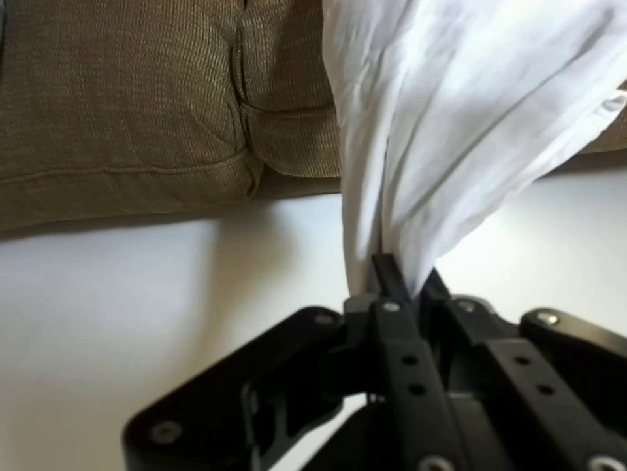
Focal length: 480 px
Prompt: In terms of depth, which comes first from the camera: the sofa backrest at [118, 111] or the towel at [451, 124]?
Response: towel

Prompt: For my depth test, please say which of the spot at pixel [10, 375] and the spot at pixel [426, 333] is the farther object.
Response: spot at pixel [10, 375]

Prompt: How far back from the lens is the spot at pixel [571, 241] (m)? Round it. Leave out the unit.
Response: 0.54

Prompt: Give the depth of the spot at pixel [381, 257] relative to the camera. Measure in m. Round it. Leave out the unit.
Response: 0.16

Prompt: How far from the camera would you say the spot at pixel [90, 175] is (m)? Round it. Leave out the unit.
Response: 0.57

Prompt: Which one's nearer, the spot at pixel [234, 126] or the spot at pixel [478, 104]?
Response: spot at pixel [478, 104]

